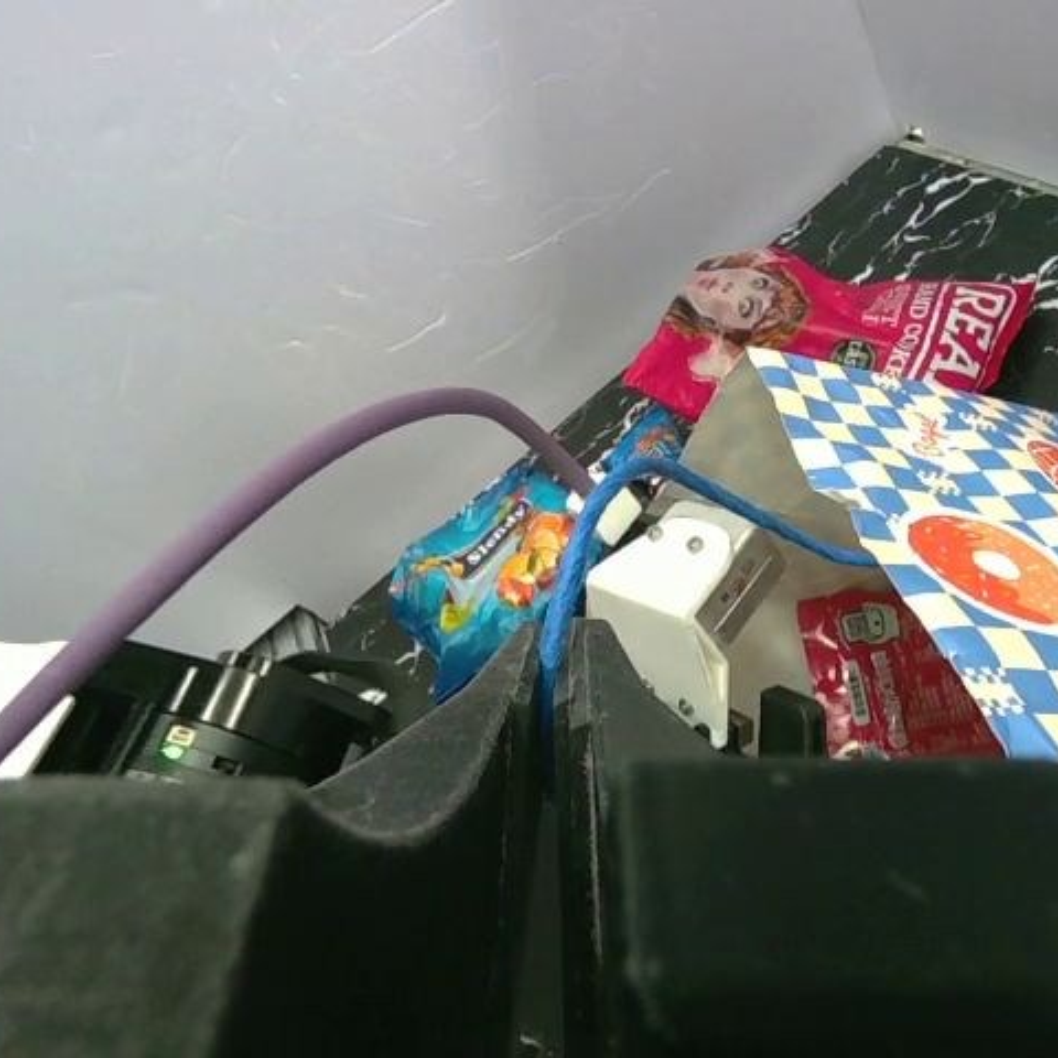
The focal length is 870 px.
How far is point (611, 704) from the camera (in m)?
0.104
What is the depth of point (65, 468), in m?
0.675
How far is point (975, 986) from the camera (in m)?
0.029
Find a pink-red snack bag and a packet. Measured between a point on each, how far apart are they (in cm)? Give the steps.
Pink-red snack bag: pixel (944, 331), depth ≈ 56.4 cm
Packet: pixel (479, 578), depth ≈ 66.2 cm
Gap across the image ≈ 35.8 cm
Depth gap = 66.2 - 56.4 = 9.8 cm
Straight-line distance = √(gap across the image² + depth gap²) = √(35.8² + 9.8²) = 37.1 cm
